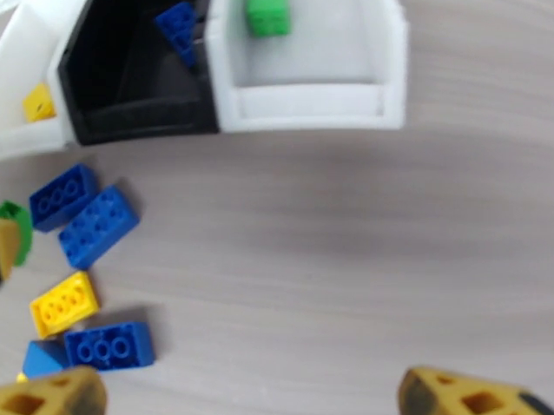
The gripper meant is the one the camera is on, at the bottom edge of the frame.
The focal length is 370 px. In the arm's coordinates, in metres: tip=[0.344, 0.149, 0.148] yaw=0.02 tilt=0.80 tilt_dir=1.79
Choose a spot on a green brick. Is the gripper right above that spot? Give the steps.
Green brick: pixel (267, 1)
Spot straight below the gripper: (305, 353)
Error right in the image ~ -0.011 m
Error up in the image ~ 0.257 m
Image right, in the arm's axes = (cos(yaw), sin(yaw)) = (cos(0.02), sin(0.02)) = (1.000, 0.020)
Image up, in the arm's axes = (-sin(yaw), cos(yaw)) = (-0.020, 1.000)
Move = error right * image right + error up * image up = -0.011 * (1.000, 0.020) + 0.257 * (-0.020, 1.000) = (-0.016, 0.257) m
New position = tip + move = (0.344, 0.149) + (-0.016, 0.257) = (0.328, 0.406) m
Distance to move = sqrt((-0.016)**2 + 0.257**2) = 0.257 m
Lined up (within 0.02 m)? 0.257 >= 0.02, so no
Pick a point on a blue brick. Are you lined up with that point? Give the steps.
Blue brick: pixel (122, 345)
Spot straight below the gripper: (305, 353)
Error right in the image ~ -0.122 m
Error up in the image ~ 0.002 m
Image right, in the arm's axes = (cos(yaw), sin(yaw)) = (cos(0.02), sin(0.02)) = (1.000, 0.020)
Image up, in the arm's axes = (-sin(yaw), cos(yaw)) = (-0.020, 1.000)
Move = error right * image right + error up * image up = -0.122 * (1.000, 0.020) + 0.002 * (-0.020, 1.000) = (-0.122, 0.000) m
New position = tip + move = (0.344, 0.149) + (-0.122, 0.000) = (0.222, 0.149) m
Distance to move = sqrt((-0.122)**2 + 0.000**2) = 0.122 m
Lined up (within 0.02 m)? 0.122 >= 0.02, so no
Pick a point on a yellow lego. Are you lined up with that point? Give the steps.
Yellow lego: pixel (69, 301)
Spot straight below the gripper: (305, 353)
Error right in the image ~ -0.175 m
Error up in the image ~ 0.031 m
Image right, in the arm's axes = (cos(yaw), sin(yaw)) = (cos(0.02), sin(0.02)) = (1.000, 0.020)
Image up, in the arm's axes = (-sin(yaw), cos(yaw)) = (-0.020, 1.000)
Move = error right * image right + error up * image up = -0.175 * (1.000, 0.020) + 0.031 * (-0.020, 1.000) = (-0.176, 0.028) m
New position = tip + move = (0.344, 0.149) + (-0.176, 0.028) = (0.168, 0.177) m
Distance to move = sqrt((-0.176)**2 + 0.028**2) = 0.178 m
Lined up (within 0.02 m)? 0.178 >= 0.02, so no
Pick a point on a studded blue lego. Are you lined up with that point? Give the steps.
Studded blue lego: pixel (62, 199)
Spot straight below the gripper: (305, 353)
Error right in the image ~ -0.182 m
Error up in the image ~ 0.110 m
Image right, in the arm's axes = (cos(yaw), sin(yaw)) = (cos(0.02), sin(0.02)) = (1.000, 0.020)
Image up, in the arm's axes = (-sin(yaw), cos(yaw)) = (-0.020, 1.000)
Move = error right * image right + error up * image up = -0.182 * (1.000, 0.020) + 0.110 * (-0.020, 1.000) = (-0.184, 0.106) m
New position = tip + move = (0.344, 0.149) + (-0.184, 0.106) = (0.160, 0.255) m
Distance to move = sqrt((-0.184)**2 + 0.106**2) = 0.212 m
Lined up (within 0.02 m)? 0.212 >= 0.02, so no
